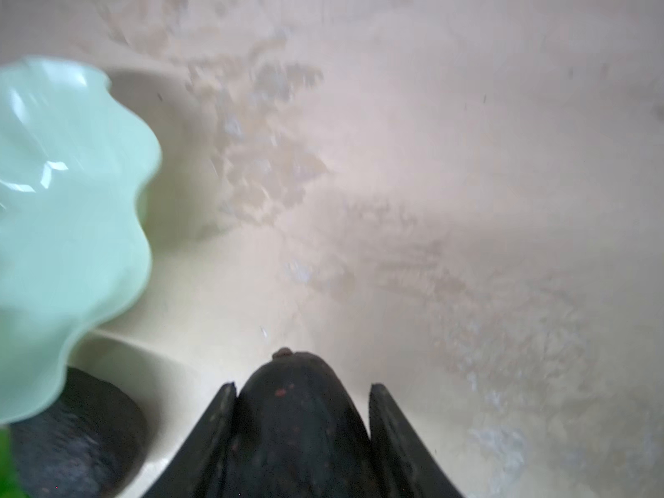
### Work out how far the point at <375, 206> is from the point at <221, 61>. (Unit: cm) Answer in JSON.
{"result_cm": 19.7}

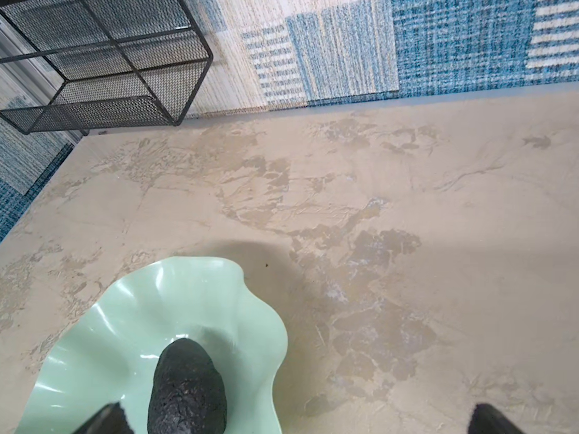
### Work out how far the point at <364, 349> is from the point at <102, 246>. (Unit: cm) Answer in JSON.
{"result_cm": 37.5}

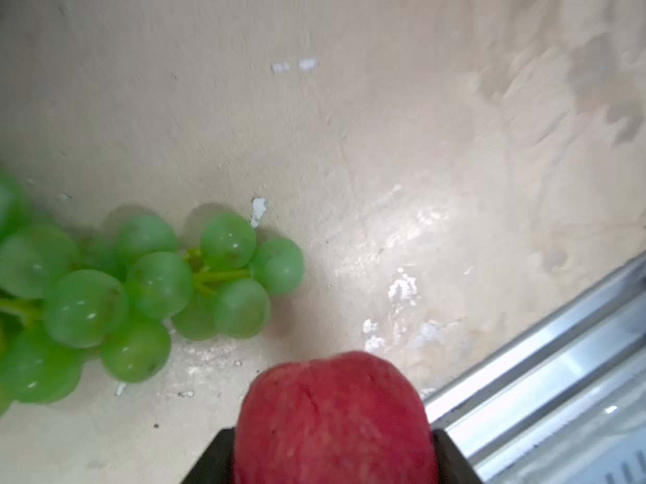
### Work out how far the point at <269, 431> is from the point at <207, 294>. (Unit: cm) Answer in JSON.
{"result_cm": 5.4}

